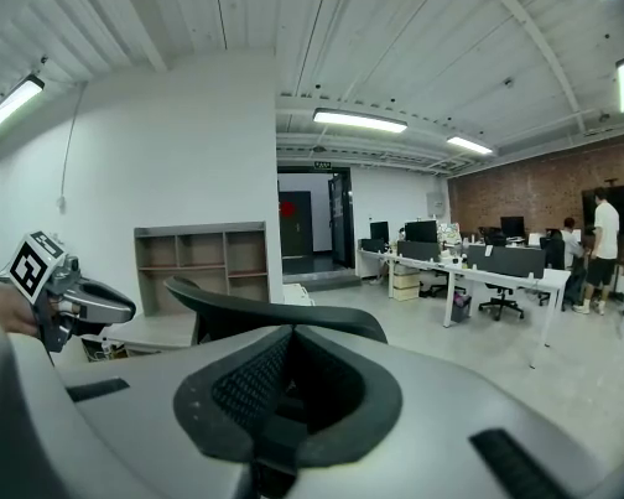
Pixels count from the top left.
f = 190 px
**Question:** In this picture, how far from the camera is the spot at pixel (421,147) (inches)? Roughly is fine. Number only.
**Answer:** 131

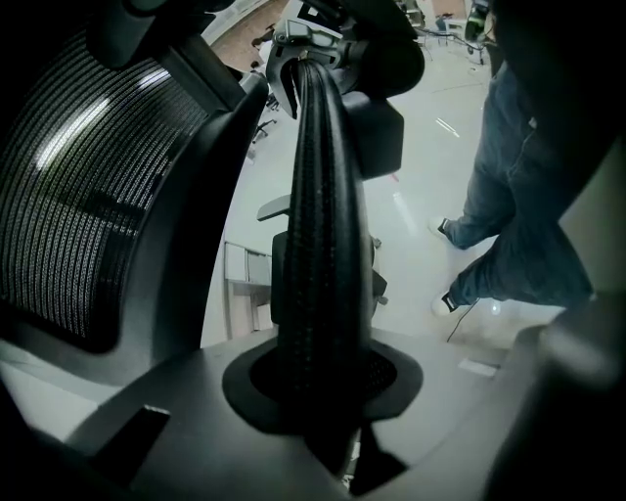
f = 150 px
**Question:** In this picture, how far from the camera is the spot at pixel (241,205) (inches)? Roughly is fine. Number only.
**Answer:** 84

